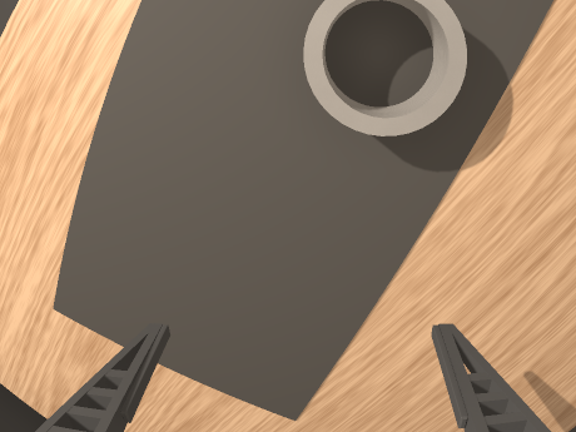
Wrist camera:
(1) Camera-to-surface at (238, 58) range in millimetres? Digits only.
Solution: 313
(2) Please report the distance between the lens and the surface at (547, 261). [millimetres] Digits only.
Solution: 345
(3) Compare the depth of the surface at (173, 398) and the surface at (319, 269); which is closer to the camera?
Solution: surface at (319, 269)
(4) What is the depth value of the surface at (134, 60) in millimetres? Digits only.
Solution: 320
